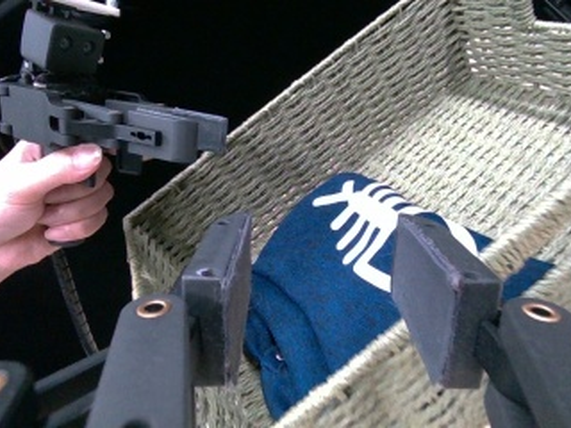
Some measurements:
(1) Please estimate how far the point at (332, 271) lies from the point at (134, 314). Use centimetres. Digits only.
Solution: 21
(2) please estimate depth for the point at (33, 182)
Use centimetres. Digits only.
Solution: 25
(3) Depth of the point at (229, 314) from the viewer in centimetres? Digits only.
Solution: 7
(4) Please estimate how far the point at (229, 314) lies from the point at (66, 131). Use centimetres. Digits only.
Solution: 20
